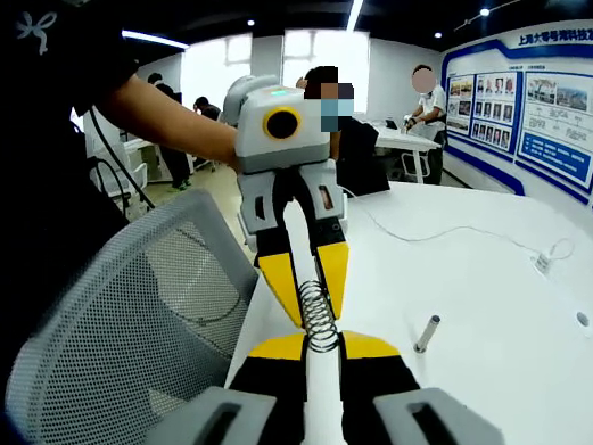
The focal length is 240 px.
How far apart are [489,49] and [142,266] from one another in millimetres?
4003

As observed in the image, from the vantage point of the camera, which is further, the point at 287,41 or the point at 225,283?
the point at 287,41

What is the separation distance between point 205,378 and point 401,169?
99.55 inches

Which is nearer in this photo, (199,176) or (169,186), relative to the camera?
(169,186)

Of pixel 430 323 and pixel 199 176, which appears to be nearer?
pixel 430 323

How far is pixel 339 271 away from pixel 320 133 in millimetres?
105

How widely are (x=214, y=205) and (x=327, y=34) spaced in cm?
480.2

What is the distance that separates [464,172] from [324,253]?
4063 millimetres

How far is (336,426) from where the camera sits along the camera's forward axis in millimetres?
165

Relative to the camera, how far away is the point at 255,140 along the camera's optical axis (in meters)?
0.173

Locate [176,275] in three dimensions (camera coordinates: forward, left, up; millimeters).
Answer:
(267, 149, -65)

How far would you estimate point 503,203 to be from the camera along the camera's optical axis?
0.638 meters

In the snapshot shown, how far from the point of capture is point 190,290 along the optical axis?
0.280 meters

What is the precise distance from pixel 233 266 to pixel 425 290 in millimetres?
297

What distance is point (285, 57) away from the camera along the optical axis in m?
3.830

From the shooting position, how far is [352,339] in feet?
0.327

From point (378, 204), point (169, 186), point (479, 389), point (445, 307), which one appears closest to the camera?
point (479, 389)

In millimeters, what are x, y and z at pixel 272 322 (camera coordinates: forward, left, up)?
(291, 33, -129)

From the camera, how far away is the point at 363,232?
48.6 cm

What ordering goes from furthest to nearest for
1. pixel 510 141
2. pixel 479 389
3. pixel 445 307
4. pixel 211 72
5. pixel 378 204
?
pixel 211 72 > pixel 510 141 > pixel 378 204 > pixel 445 307 > pixel 479 389

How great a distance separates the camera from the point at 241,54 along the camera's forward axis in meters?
3.848

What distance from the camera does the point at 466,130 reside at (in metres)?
2.928

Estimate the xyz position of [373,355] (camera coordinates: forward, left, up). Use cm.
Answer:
(7.9, -2.8, -5.2)
